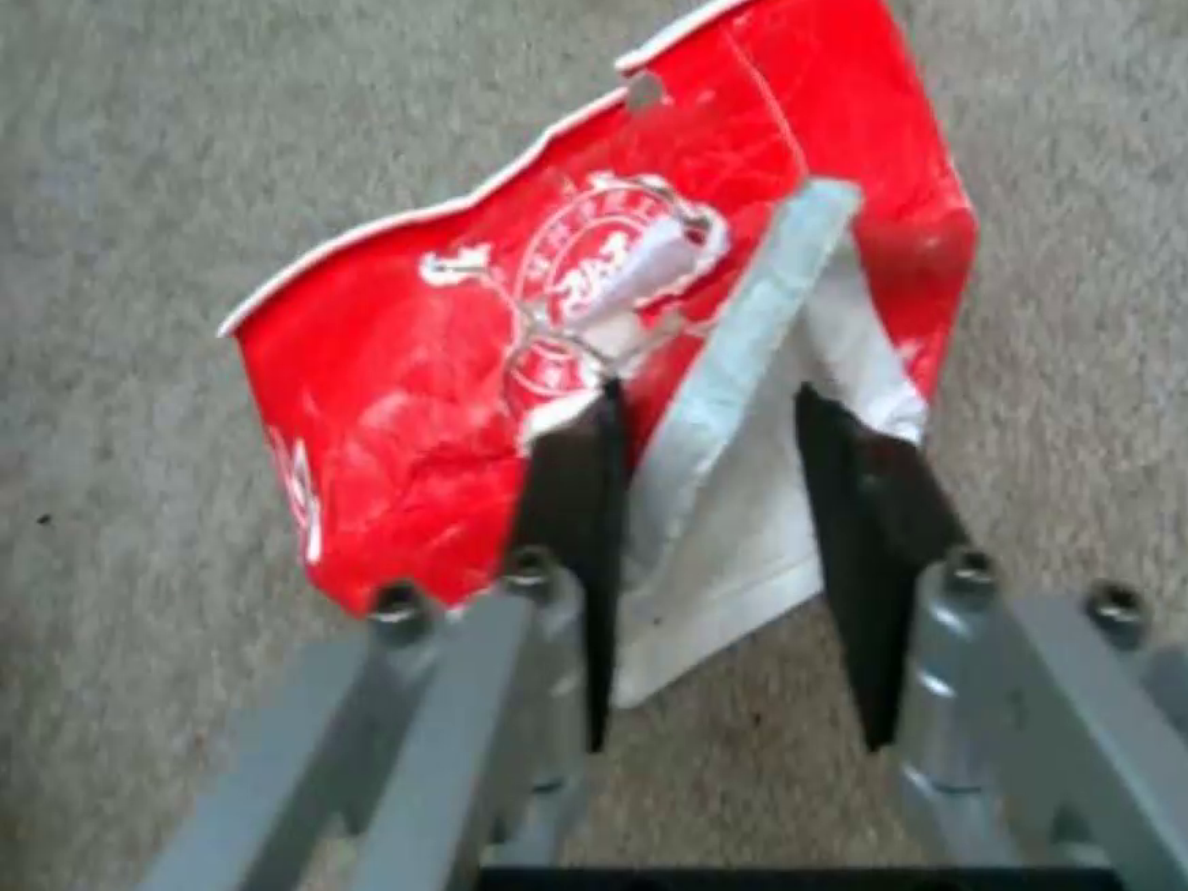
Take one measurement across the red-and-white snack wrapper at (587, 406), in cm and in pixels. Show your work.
Real span ≈ 14.0 cm
Opposite edges: (312, 579), (955, 176)
Span in pixels = √((955 − 312)² + (579 − 176)²) = 759 px
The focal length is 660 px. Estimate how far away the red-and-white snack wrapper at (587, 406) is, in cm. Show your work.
Distance = focal length × real span / span in pixels = 660 × 14.0 / 759 = 12.2 cm
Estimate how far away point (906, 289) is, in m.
0.128
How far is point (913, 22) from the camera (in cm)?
16.8
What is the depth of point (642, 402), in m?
0.128
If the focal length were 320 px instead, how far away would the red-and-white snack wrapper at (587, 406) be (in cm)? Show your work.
Distance = focal length × real span / span in pixels = 320 × 14.0 / 759 = 5.9 cm
